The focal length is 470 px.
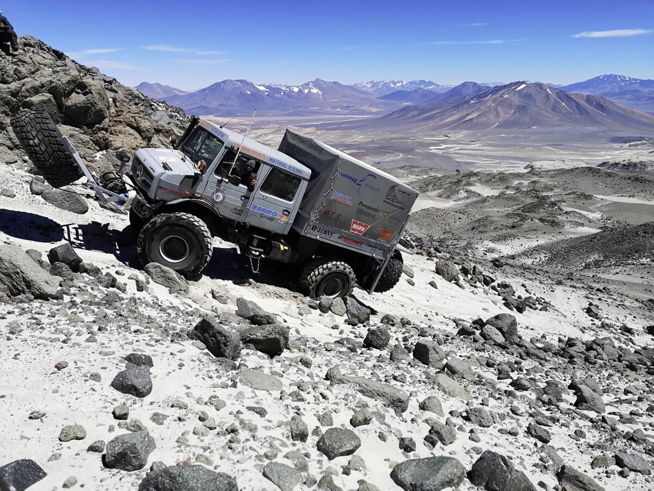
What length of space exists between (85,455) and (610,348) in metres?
11.4

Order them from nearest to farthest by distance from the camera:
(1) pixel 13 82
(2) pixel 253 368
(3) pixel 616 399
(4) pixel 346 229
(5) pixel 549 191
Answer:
(2) pixel 253 368
(3) pixel 616 399
(4) pixel 346 229
(1) pixel 13 82
(5) pixel 549 191

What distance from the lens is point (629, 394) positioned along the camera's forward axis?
8227 mm

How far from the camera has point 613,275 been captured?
68.5ft

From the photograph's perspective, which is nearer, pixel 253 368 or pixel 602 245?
pixel 253 368

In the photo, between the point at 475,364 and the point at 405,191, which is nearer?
the point at 475,364

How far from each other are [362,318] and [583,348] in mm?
5586

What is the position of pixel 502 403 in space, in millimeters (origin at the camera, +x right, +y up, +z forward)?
(2504, -2255, 6754)

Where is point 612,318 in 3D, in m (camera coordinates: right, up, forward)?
(8.96, -2.28, 14.80)

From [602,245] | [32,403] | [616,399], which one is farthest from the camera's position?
[602,245]

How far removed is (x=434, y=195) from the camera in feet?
136

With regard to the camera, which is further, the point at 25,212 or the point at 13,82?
the point at 13,82

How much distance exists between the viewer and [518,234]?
27406 mm

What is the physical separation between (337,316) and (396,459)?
4.27 metres

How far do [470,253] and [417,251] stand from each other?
7.85 metres

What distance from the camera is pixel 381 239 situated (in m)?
10.1

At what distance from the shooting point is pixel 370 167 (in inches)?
370

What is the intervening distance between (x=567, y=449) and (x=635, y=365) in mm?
5290

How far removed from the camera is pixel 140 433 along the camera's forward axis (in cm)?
416

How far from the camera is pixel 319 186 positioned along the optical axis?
29.7 feet

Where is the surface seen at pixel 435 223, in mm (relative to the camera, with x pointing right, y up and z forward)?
(7320, 1486, 31812)

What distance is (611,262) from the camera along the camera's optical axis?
74.0ft

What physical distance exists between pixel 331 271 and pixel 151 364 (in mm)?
4866
